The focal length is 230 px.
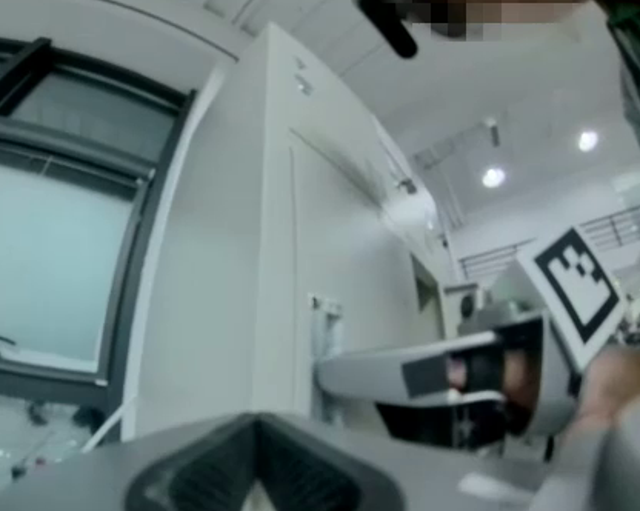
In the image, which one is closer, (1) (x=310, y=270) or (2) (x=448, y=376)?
(2) (x=448, y=376)

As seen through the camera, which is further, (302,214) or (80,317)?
(80,317)

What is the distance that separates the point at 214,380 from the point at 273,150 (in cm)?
19.4

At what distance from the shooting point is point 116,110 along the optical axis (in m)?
0.825

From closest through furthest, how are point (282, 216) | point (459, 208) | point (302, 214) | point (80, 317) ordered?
point (282, 216) → point (302, 214) → point (80, 317) → point (459, 208)

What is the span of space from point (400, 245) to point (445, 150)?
540.5cm

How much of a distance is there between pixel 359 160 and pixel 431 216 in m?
0.567

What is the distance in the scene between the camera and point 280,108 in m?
0.244

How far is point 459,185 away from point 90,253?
656.6 centimetres

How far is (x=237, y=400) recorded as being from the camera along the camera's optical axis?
109 mm

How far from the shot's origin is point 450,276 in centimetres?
79.4

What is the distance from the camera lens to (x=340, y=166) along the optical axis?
11.96 inches

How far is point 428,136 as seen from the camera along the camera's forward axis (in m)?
1.637

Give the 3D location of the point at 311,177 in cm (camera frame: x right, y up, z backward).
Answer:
(-0.7, 7.7, -23.1)

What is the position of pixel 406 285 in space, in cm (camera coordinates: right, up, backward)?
(13.3, -4.2, -35.6)

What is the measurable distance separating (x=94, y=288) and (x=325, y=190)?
796mm

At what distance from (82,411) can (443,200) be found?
6.857m

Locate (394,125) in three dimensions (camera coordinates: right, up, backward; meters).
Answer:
(0.582, 0.966, -1.711)

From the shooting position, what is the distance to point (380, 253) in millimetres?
306

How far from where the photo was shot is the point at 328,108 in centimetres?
37.4

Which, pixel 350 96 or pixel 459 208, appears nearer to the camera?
pixel 350 96

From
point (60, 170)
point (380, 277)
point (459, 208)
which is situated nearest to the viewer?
point (380, 277)

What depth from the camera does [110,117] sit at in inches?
31.02
